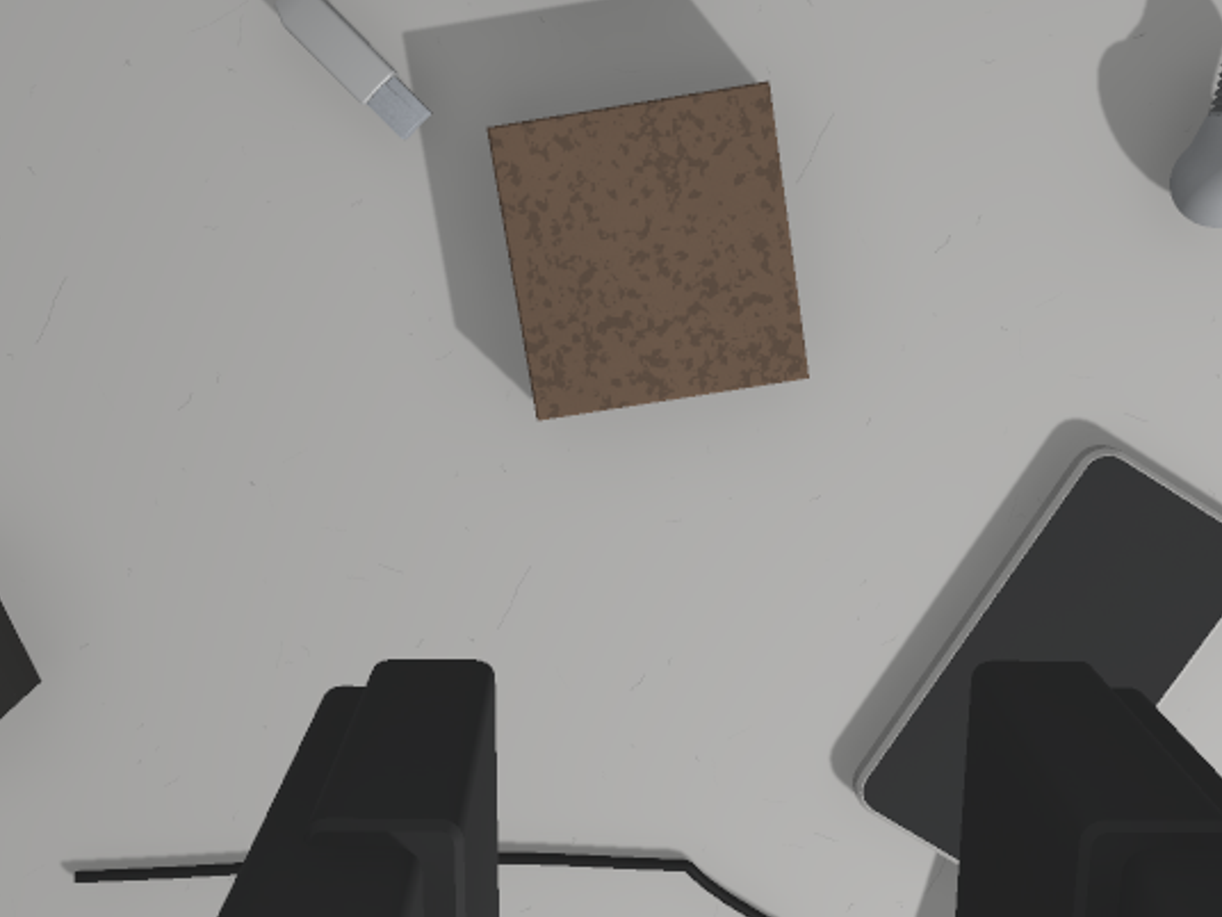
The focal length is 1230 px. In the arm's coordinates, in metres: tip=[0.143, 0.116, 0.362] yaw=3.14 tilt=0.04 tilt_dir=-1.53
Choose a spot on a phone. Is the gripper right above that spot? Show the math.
Phone: at (1065, 596)
Where the gripper would land: (636, 336)
Offset right in the image ~ 0.138 m
Offset up in the image ~ -0.085 m
Image right, in the arm's axes = (cos(yaw), sin(yaw)) = (cos(3.14), sin(3.14)) = (-1.000, 0.002)
Image up, in the arm's axes = (-sin(yaw), cos(yaw)) = (-0.002, -1.000)
Move = offset right * image right + offset up * image up = 0.138 * (-1.000, 0.002) + (-0.085) * (-0.002, -1.000) = (-0.138, 0.085) m
New position = tip + move = (0.143, 0.116) + (-0.138, 0.085) = (0.005, 0.201) m
Length of the move = sqrt((-0.138)**2 + 0.085**2) = 0.162 m
Lined up (within 0.02 m)? 0.162 >= 0.02, so no
